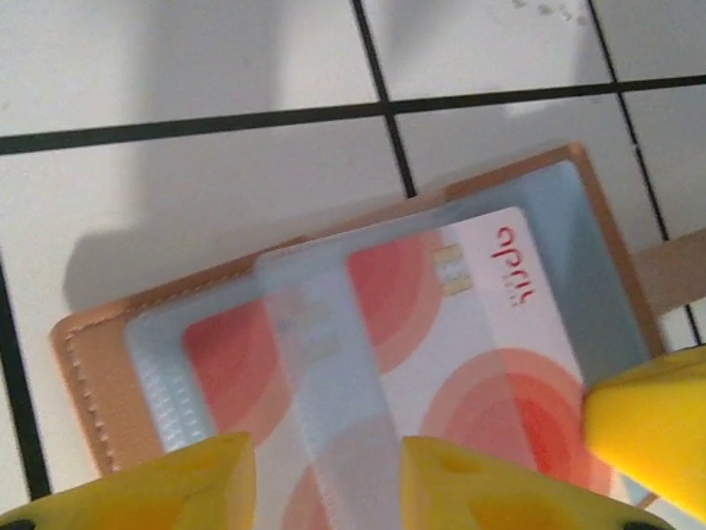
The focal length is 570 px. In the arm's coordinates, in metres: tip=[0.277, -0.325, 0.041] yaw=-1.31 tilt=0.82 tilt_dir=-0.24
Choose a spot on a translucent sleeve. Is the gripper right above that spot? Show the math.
Translucent sleeve: pixel (320, 383)
Going straight down, the gripper lands at: (279, 451)
Error right in the picture ~ 0.010 m
Error up in the picture ~ 0.013 m
Picture right, in the arm's axes = (cos(yaw), sin(yaw)) = (cos(-1.31), sin(-1.31)) = (0.258, -0.966)
Picture up, in the arm's axes = (-sin(yaw), cos(yaw)) = (0.966, 0.258)
Move = error right * picture right + error up * picture up = 0.010 * (0.258, -0.966) + 0.013 * (0.966, 0.258) = (0.015, -0.006) m
Goal = tip + move = (0.277, -0.325) + (0.015, -0.006) = (0.292, -0.331) m
Length of the move = sqrt(0.015**2 + (-0.006)**2) = 0.016 m
Lined up (within 0.02 m)? 0.016 < 0.02, so yes
